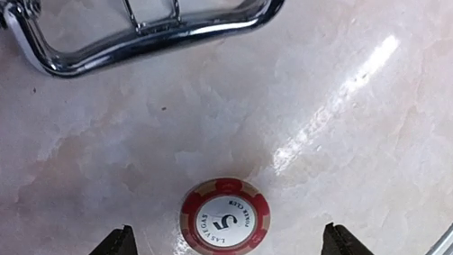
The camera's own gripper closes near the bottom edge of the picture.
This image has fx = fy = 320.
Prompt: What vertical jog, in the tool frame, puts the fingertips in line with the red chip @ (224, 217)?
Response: Down 0.9 in

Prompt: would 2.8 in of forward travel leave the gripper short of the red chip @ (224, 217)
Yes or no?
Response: No

